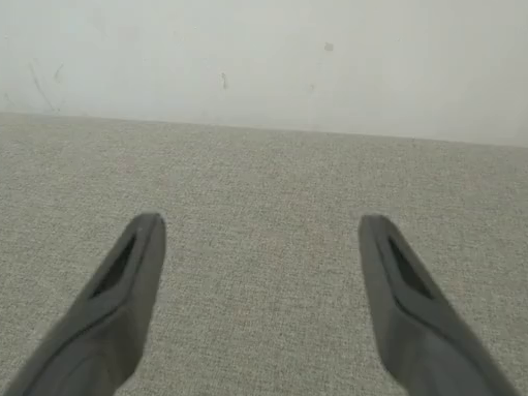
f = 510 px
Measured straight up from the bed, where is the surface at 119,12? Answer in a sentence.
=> It's 2.2 in up.
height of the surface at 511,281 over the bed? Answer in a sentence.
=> It's 0.0 in up.
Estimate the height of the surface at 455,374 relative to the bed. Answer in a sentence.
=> Its height is 5.9 in.
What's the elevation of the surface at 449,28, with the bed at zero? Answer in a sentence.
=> Its height is 2.4 in.
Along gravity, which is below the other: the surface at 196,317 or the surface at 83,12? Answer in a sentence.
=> It's the surface at 196,317.
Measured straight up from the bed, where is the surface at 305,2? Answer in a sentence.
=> Its height is 3.1 in.
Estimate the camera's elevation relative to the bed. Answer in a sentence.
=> It's 8.4 in up.
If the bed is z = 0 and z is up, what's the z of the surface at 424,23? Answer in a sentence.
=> Its height is 2.5 in.
